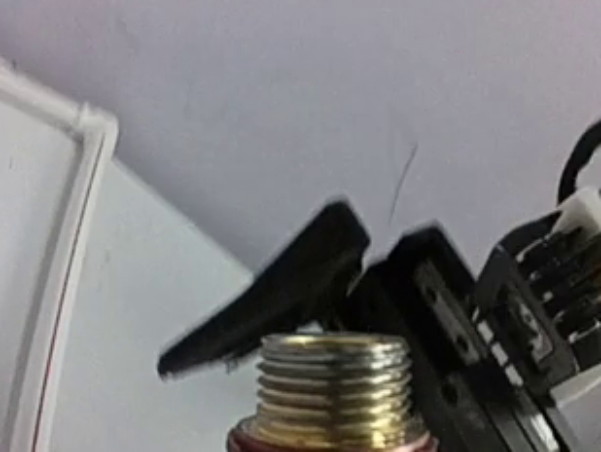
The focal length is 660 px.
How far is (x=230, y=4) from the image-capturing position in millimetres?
654

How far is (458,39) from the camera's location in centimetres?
60.7

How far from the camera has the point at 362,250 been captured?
216mm

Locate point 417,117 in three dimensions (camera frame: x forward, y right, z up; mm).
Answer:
(646, 115, 108)

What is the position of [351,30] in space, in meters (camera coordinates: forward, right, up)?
(0.632, 0.049, 0.192)

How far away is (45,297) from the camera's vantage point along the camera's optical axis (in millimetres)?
513

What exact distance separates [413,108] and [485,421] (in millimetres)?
485

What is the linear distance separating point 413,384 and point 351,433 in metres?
0.165

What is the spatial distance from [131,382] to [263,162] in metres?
0.291

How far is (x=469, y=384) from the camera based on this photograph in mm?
199

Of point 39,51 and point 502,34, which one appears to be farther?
point 39,51

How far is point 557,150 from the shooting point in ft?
2.028

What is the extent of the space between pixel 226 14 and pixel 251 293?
514 mm

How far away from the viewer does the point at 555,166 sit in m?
0.623

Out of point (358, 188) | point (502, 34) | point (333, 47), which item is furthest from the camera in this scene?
point (358, 188)

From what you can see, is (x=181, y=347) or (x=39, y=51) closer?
(x=181, y=347)

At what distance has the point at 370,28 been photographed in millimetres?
626

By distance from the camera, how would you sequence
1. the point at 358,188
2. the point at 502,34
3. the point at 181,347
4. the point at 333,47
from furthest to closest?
the point at 358,188 > the point at 333,47 > the point at 502,34 > the point at 181,347

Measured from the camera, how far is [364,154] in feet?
2.207

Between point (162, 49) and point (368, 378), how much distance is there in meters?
0.665

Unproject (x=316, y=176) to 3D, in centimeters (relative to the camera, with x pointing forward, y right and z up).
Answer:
(69.5, 1.6, 5.2)

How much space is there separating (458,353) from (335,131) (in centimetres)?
47.4

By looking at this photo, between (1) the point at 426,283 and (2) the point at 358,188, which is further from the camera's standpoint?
(2) the point at 358,188
